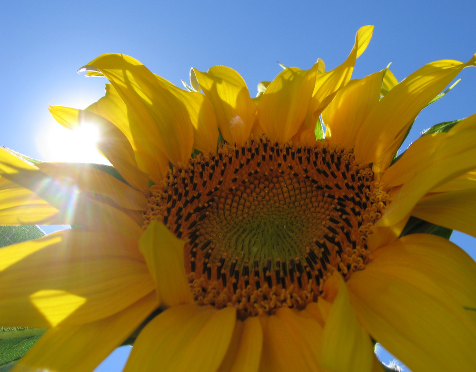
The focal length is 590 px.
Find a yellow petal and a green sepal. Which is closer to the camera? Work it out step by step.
Yellow petal: pixel (332, 82), depth ≈ 33.5 cm
Green sepal: pixel (425, 228), depth ≈ 27.6 cm
Depths: 27.6 < 33.5
Closer to the camera: green sepal
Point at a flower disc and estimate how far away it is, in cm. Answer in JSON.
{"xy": [268, 221], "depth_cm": 33.4}
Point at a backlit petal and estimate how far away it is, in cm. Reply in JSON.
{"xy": [149, 104], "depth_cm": 33.0}
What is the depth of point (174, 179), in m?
0.343
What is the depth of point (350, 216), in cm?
31.9
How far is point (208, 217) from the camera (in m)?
0.340
